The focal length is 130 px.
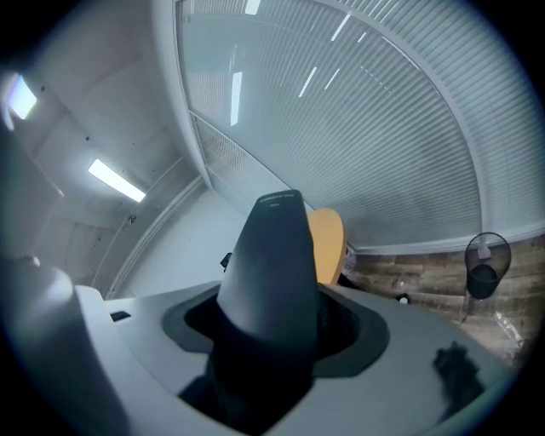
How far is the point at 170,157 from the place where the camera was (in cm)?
221.9

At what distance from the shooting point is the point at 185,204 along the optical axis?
9.617 feet

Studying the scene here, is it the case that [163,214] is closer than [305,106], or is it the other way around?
[305,106]

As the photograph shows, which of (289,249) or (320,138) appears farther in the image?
(320,138)

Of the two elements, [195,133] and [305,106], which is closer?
[305,106]

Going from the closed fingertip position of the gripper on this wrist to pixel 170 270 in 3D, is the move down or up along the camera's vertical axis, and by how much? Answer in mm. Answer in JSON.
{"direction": "down", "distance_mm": 1282}

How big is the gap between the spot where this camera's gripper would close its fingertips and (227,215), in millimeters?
3132

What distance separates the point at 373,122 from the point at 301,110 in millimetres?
248

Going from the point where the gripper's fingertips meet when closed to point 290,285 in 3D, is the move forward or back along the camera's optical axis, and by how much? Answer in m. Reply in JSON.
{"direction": "back", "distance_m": 0.025}

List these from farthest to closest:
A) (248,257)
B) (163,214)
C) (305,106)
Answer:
1. (163,214)
2. (305,106)
3. (248,257)

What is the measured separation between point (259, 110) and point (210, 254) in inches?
120.39

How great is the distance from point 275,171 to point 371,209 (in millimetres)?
600

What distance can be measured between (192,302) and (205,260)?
10.737 feet

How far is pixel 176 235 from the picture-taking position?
108.65 inches

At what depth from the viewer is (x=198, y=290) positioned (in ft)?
0.258

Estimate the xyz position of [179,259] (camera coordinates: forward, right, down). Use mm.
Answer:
(2665, -2258, 1048)

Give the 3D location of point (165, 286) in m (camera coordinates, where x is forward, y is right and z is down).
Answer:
(2.441, -2.656, 1.758)

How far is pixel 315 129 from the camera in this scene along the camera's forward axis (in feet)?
1.374

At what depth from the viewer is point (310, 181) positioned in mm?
685

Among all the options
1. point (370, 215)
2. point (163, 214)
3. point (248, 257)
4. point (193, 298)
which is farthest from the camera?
point (163, 214)

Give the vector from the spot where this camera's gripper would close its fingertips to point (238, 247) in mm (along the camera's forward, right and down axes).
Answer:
(0, -22, -26)

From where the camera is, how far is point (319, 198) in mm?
756

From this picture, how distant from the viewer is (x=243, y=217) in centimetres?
308.6

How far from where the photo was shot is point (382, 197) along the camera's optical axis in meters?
0.453

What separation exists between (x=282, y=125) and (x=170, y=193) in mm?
3093

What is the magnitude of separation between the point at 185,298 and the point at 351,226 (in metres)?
0.900

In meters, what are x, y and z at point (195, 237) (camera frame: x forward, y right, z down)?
(2.839, -1.852, 0.504)
